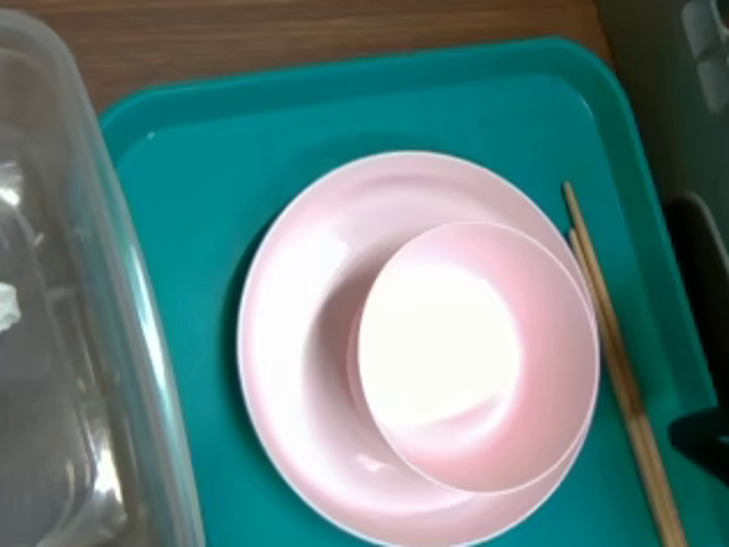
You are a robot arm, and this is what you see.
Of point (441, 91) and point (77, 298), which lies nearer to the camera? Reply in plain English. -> In this photo, of point (441, 91) and point (77, 298), the one closer to the camera is point (77, 298).
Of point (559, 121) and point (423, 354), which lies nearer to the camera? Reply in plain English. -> In this photo, of point (559, 121) and point (423, 354), the one closer to the camera is point (423, 354).
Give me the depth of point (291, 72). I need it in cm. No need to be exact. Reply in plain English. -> The camera sees point (291, 72) at a depth of 36 centimetres.
